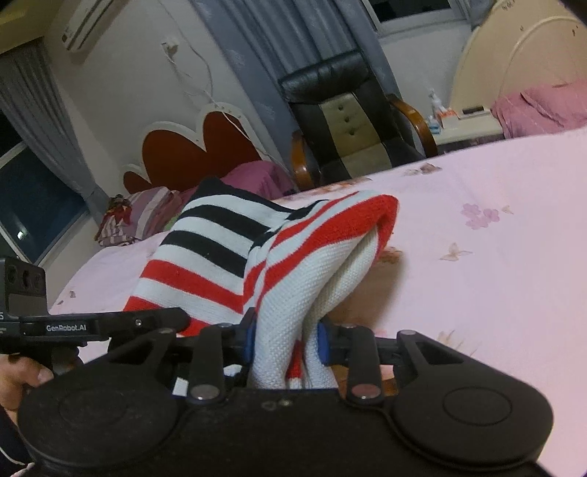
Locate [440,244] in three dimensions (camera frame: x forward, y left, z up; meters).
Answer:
(0.227, -0.141, 0.005)

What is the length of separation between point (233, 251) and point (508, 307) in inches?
9.13

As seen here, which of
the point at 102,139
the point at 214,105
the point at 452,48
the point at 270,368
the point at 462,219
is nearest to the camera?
the point at 270,368

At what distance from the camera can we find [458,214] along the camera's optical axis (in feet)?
0.78

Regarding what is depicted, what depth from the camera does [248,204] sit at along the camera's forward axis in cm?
27.4

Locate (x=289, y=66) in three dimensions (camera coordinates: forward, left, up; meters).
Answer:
(1.145, -0.002, 0.925)

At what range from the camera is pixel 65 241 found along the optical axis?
1611mm

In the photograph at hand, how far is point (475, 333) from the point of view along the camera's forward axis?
155mm

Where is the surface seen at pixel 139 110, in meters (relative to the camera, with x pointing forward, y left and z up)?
(1.582, 1.084, 1.019)

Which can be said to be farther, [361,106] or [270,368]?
[361,106]

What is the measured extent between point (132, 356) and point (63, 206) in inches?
94.31

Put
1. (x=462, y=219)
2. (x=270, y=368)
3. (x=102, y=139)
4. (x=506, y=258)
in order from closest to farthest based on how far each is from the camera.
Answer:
1. (x=270, y=368)
2. (x=506, y=258)
3. (x=462, y=219)
4. (x=102, y=139)

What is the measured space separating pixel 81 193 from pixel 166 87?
1.08 meters

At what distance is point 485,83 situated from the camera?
37.05 inches

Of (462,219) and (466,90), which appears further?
(466,90)

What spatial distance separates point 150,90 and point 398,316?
2.00 meters

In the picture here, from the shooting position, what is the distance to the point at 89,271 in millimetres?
694

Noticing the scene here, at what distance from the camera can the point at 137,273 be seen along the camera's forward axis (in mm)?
532

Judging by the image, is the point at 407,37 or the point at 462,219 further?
the point at 407,37

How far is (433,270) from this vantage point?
0.21 metres

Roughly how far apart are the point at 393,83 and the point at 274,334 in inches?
53.64

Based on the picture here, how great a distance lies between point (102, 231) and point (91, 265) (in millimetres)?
1184

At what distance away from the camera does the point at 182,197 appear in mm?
1753
